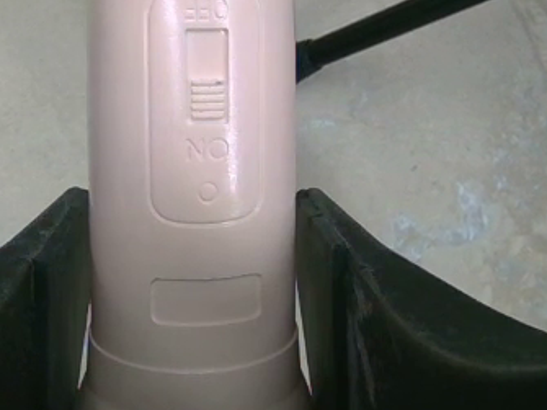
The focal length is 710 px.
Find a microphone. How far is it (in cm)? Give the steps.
Pixel: (191, 36)
Edge pixels: (90, 117), (293, 117)
Span in pixels = 293 - 90 = 203 px
Real span ~ 3.1 cm
Depth = focal length * real span / span in pixels = 710 * 3.1 / 203 = 10.8 cm
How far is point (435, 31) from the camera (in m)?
0.355
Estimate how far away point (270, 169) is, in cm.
10.9
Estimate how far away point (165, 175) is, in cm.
10.5
